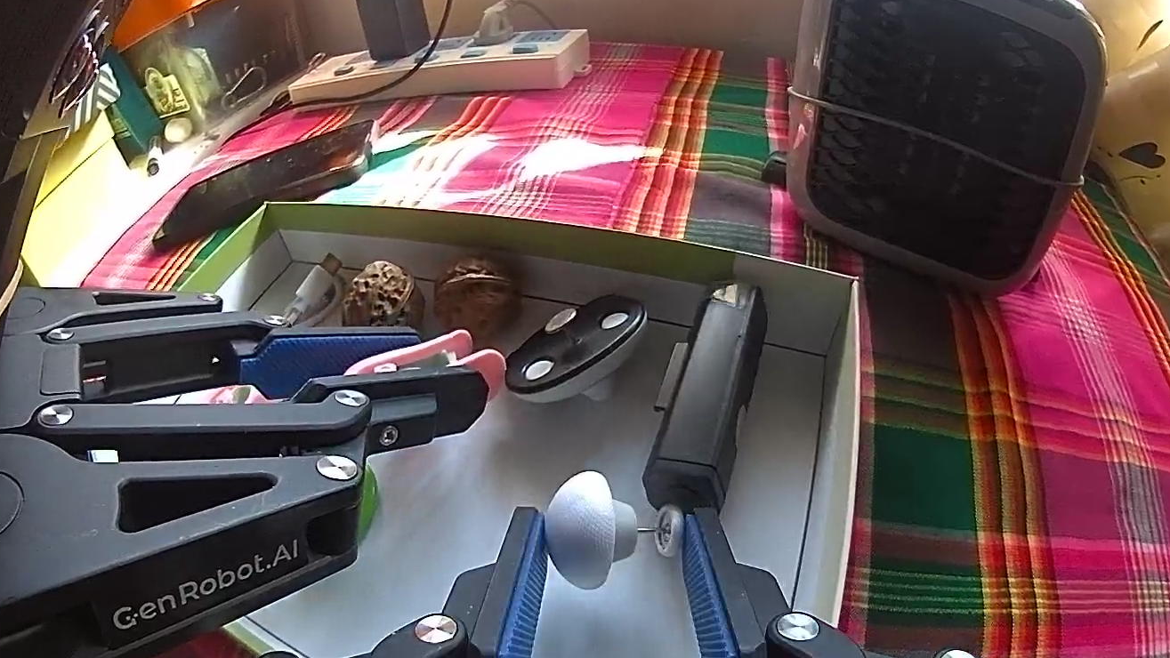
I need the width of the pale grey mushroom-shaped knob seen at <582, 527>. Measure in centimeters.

1.9 centimeters

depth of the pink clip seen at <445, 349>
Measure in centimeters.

15.4 centimeters

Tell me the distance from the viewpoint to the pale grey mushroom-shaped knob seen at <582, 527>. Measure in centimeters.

10.8 centimeters

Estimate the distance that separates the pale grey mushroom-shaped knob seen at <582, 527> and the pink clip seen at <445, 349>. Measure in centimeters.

7.3 centimeters

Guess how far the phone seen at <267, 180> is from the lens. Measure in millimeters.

269 millimeters

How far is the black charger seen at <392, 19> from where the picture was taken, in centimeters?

32.4 centimeters

